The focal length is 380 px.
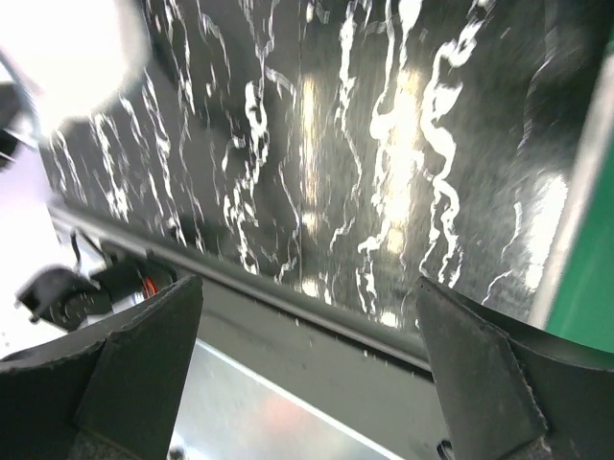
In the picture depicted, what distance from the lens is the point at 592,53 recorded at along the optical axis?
0.651ft

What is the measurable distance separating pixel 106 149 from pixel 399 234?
1.465 feet

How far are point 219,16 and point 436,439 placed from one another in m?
0.443

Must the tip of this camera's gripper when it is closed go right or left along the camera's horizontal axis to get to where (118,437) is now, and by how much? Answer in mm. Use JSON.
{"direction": "left", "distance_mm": 42}

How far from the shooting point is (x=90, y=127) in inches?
21.10

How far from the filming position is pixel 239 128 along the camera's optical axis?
0.367 meters

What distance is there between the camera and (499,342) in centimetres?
8.3

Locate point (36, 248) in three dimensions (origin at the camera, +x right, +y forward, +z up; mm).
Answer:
(-558, 757, -30)

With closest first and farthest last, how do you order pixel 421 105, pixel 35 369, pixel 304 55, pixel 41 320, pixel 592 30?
pixel 35 369 → pixel 592 30 → pixel 421 105 → pixel 304 55 → pixel 41 320

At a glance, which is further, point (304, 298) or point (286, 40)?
point (304, 298)

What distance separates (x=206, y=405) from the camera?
0.641 metres

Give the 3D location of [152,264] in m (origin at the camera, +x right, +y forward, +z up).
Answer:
(-0.237, 0.559, -0.046)

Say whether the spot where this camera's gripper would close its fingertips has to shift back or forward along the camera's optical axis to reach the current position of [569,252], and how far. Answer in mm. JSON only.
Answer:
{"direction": "forward", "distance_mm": 29}

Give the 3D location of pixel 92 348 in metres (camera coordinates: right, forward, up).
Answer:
(-0.046, 0.078, -0.024)

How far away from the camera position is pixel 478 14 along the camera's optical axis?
22.2 cm

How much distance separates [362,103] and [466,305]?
21.3cm

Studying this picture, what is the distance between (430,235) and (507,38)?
139 millimetres

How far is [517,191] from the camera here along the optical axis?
9.58 inches

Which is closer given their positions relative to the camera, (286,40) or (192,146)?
(286,40)

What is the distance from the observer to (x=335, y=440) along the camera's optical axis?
17.98 inches

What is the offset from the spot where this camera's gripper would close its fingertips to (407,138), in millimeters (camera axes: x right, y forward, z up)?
(72, 124, 89)

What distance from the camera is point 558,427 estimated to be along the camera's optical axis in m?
0.064

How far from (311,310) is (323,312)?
17mm

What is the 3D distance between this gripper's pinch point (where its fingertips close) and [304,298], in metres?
0.259

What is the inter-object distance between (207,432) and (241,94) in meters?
0.607

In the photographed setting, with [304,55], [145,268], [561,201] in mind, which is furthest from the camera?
[145,268]

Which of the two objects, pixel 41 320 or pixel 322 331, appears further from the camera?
pixel 41 320
